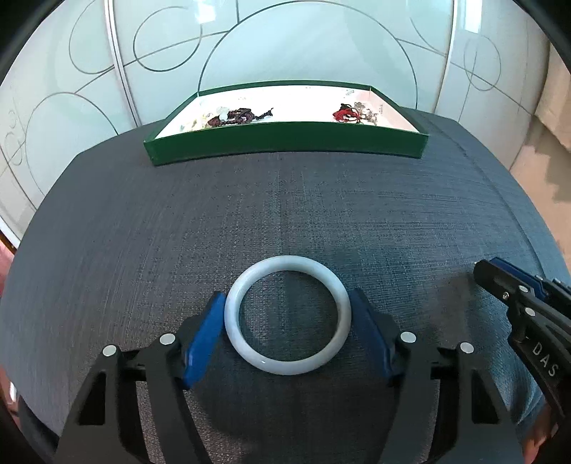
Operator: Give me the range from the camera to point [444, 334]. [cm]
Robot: 10.1 cm
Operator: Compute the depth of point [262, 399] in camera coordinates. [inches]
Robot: 3.4 in
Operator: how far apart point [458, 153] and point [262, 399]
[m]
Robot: 0.385 m
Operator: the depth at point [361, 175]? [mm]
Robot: 193 mm
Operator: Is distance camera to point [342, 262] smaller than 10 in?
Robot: yep
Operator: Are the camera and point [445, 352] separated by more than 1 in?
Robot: yep
